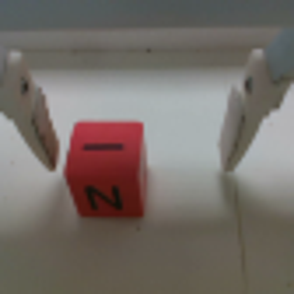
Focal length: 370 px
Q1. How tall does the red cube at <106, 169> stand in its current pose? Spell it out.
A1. Four centimetres

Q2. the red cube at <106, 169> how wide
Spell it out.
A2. Four centimetres

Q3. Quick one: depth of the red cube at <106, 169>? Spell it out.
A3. Seventeen centimetres

